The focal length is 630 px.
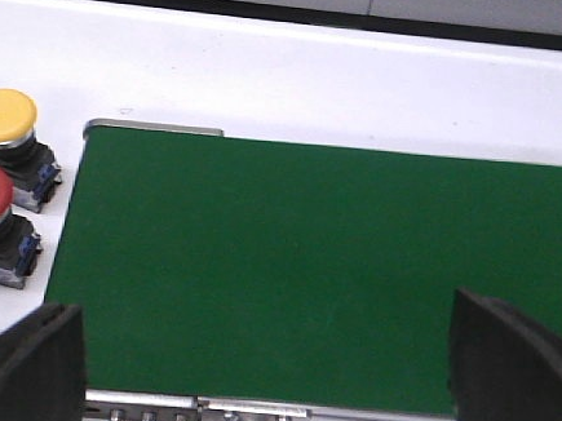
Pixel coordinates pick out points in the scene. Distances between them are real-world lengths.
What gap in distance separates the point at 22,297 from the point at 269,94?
22.7 centimetres

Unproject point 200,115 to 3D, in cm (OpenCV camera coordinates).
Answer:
(-5.9, -7.0, 46.3)

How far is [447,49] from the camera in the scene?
527 mm

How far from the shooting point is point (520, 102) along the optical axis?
0.50 metres

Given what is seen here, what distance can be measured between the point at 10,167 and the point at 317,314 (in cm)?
20.6

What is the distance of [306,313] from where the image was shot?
31.2 centimetres

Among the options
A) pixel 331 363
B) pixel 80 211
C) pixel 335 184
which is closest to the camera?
pixel 331 363

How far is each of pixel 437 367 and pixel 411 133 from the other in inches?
8.53

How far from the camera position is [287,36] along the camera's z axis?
20.39 inches

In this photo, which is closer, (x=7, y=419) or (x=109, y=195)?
(x=7, y=419)

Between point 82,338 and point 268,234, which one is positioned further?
point 268,234

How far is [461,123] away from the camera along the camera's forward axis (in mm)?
484

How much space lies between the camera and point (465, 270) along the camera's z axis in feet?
1.10

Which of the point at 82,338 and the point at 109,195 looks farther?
the point at 109,195

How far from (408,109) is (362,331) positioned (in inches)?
9.12

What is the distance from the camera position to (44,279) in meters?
0.39

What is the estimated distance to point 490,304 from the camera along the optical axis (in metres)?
0.10

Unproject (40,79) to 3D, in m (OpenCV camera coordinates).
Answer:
(-0.179, -0.098, 0.467)

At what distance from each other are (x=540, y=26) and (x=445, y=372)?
34.9cm

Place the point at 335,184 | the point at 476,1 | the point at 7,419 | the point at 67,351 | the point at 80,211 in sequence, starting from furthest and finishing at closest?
the point at 476,1, the point at 335,184, the point at 80,211, the point at 67,351, the point at 7,419

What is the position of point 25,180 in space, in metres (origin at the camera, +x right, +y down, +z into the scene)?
(-0.155, -0.018, 0.381)

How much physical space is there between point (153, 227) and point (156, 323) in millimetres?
53

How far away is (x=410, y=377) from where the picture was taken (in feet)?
0.98
